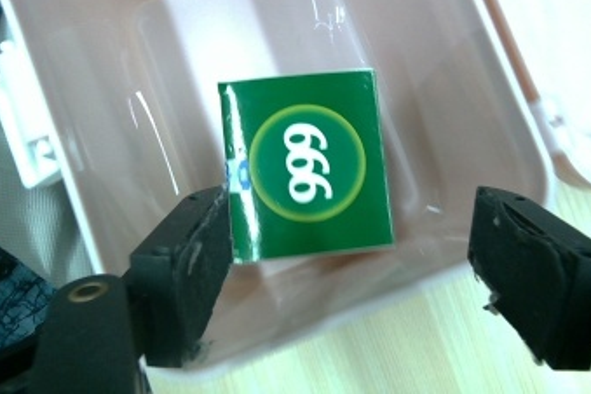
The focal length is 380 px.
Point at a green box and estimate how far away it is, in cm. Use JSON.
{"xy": [300, 119], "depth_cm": 18.2}
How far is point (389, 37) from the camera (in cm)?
24.7
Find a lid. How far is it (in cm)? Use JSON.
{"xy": [590, 115], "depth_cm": 19.6}
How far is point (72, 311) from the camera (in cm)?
6.0
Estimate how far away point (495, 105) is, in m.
0.151
